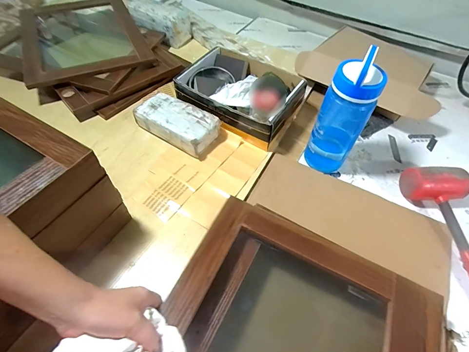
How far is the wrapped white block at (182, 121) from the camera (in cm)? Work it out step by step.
Endpoints: (142, 102), (213, 141)
True span ~ 21.2 cm
Apparent span = sqrt((213 - 142)**2 + (141 - 102)**2) = 81 px
Focal length ~ 270 px
Distance = focal length * true span / apparent span = 270 * 21.2 / 81 = 70.7 cm
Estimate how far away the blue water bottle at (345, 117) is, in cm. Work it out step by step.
Endpoints: (376, 45), (317, 170)
True span ~ 30.5 cm
Apparent span = sqrt((376 - 317)**2 + (170 - 45)**2) = 138 px
Distance = focal length * true span / apparent span = 270 * 30.5 / 138 = 59.7 cm
